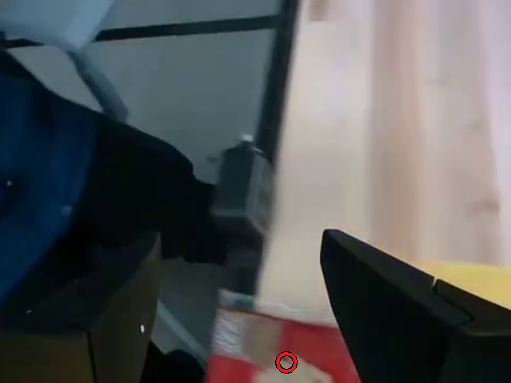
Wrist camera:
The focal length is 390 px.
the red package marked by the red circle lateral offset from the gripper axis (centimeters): 3.5 to the right
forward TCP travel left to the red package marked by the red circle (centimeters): 8.6
